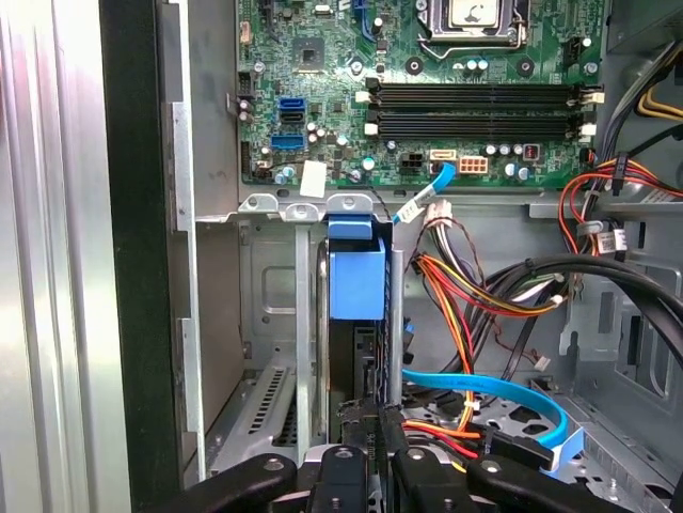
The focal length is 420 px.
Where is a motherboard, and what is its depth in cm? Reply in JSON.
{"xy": [380, 90], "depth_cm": 28.5}
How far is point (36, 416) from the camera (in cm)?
34.1
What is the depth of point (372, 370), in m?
0.173
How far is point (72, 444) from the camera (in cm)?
34.3
